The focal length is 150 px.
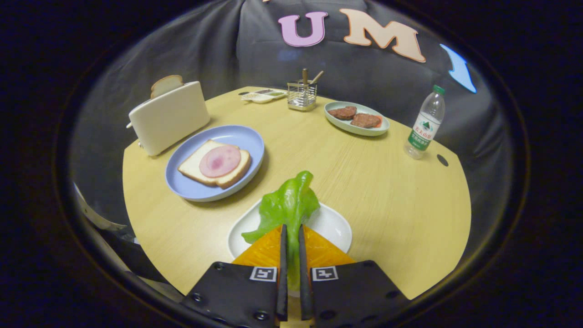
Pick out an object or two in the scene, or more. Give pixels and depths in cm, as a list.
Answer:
- lettuce leaf (287, 205): 14.8 cm
- white tray (334, 223): 19.6 cm

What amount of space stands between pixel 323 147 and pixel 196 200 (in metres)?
0.27

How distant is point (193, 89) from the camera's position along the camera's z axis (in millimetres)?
266

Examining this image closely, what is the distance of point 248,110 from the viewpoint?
1.557 feet

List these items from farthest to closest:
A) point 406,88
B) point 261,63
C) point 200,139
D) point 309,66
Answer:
point 261,63
point 309,66
point 406,88
point 200,139

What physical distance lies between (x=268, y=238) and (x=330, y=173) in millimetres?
189

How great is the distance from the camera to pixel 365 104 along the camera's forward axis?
1.848 feet

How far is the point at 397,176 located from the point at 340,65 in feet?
1.96

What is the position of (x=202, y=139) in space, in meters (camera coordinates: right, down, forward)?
(-0.219, -0.083, 0.300)

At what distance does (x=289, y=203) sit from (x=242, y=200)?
4.43 inches

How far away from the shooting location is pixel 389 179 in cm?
25.4

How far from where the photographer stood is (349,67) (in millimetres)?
473

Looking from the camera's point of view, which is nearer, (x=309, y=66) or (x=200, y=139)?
(x=200, y=139)

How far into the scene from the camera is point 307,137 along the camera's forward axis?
0.35 m

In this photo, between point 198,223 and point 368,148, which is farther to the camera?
point 368,148

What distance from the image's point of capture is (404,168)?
0.899 ft

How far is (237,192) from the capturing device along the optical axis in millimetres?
236

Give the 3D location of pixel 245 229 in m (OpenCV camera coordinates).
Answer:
(-0.070, 0.097, 0.187)
